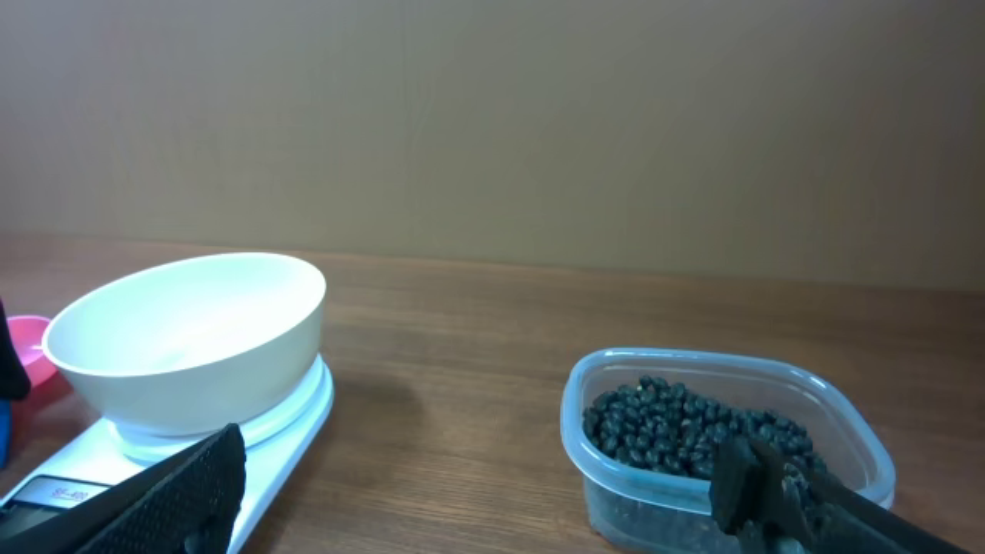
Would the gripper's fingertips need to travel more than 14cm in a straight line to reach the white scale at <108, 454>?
Yep.

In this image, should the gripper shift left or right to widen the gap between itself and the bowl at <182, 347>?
right

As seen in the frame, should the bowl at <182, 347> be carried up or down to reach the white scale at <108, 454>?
down

